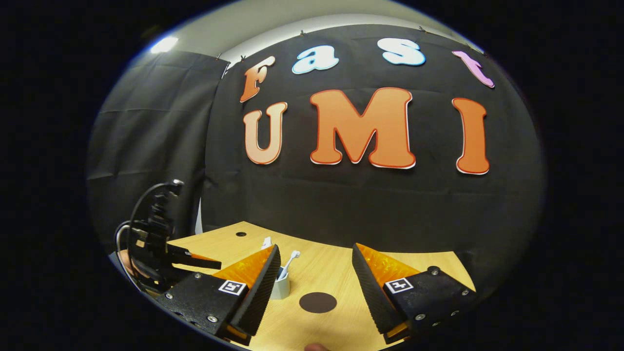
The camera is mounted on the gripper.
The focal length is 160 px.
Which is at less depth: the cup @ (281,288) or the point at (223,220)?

The cup @ (281,288).

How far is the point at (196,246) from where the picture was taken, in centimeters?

Roughly 45.4 centimeters.

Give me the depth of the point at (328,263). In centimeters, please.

Roughly 47.0 centimeters.

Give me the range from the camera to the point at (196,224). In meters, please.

Roughly 0.753 meters.

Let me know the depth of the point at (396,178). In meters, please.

Roughly 0.427 meters.

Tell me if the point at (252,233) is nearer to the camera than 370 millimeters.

No.

